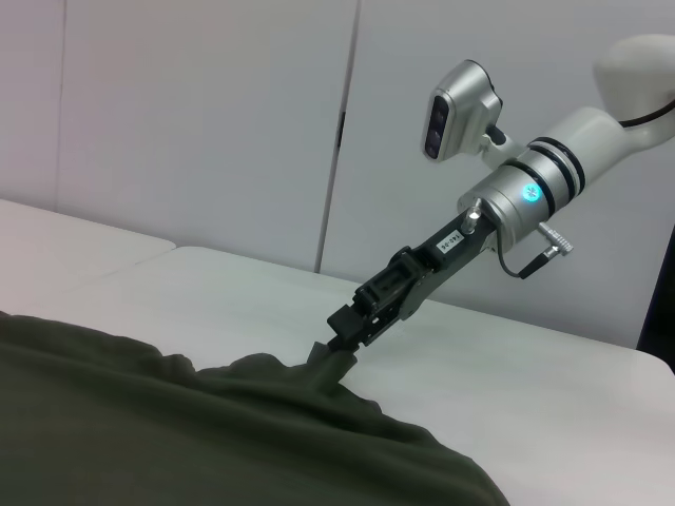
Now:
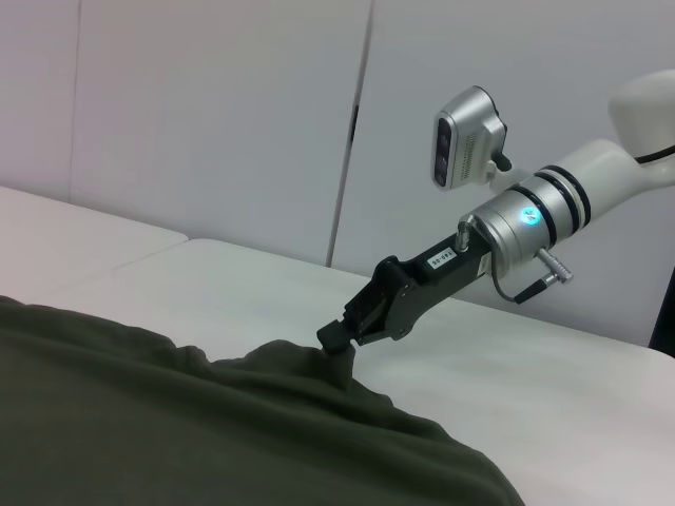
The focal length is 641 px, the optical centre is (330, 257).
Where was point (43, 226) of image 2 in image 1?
[30, 235]
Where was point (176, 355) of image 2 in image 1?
[163, 364]
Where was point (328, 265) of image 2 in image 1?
[317, 271]
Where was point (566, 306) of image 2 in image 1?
[555, 308]
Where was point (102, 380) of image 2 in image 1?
[88, 390]
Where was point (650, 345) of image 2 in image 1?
[637, 347]
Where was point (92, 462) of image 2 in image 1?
[76, 474]
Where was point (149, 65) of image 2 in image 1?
[135, 73]
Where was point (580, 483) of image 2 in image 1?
[569, 487]
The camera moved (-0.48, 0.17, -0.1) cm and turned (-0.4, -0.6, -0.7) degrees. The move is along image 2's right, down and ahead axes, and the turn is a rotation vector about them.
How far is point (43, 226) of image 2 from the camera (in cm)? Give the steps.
Match in image 1: (30, 235)
Lens distortion: small
Corrected for the turn = (30, 235) rotated by (0.4, 0.6, 0.7) degrees = (38, 227)
Parallax in x = 38 - 43 = -5 px, too small to triangulate
Depth by eye ≈ 78.3 cm
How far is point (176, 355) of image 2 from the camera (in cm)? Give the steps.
Match in image 1: (163, 364)
Lens distortion: small
Corrected for the turn = (163, 364) rotated by (0.4, 0.6, 0.7) degrees = (169, 357)
Parallax in x = 169 - 176 = -7 px, too small to triangulate
Depth by eye ≈ 47.5 cm
